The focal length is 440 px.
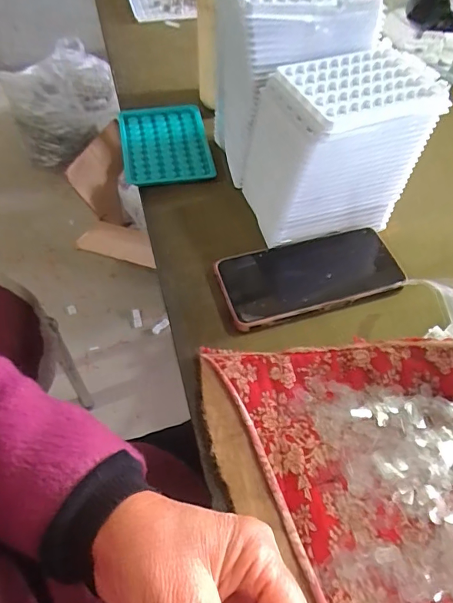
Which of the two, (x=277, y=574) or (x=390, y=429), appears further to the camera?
(x=390, y=429)

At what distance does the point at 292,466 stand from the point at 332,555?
0.198ft

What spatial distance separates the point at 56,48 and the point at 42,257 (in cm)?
60.4

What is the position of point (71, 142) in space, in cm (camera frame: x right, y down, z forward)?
(-47.9, -49.2, 143.3)

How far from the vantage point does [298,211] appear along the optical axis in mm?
394

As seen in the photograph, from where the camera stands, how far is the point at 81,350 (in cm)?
115.8

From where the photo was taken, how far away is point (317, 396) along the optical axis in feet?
1.095

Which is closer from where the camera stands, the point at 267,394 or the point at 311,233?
the point at 267,394

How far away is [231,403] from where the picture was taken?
330mm

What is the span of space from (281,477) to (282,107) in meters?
0.296

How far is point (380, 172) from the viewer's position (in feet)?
1.300

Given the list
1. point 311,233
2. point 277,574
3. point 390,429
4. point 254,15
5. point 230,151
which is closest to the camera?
point 277,574

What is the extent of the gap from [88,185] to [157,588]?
1.158 meters

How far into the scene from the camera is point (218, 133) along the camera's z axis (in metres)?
0.513

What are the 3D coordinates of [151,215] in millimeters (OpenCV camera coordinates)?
(-71, -82, 436)

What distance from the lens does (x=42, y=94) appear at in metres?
1.406

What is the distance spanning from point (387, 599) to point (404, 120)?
351 millimetres

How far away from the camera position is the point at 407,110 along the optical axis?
1.183ft

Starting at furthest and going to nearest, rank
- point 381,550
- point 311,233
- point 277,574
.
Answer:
point 311,233 → point 381,550 → point 277,574

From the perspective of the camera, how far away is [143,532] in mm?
206

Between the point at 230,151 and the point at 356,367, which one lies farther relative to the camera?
the point at 230,151

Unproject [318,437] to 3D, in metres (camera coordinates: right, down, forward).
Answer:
(0.068, 0.100, 0.315)

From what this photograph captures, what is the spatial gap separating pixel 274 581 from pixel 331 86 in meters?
0.354
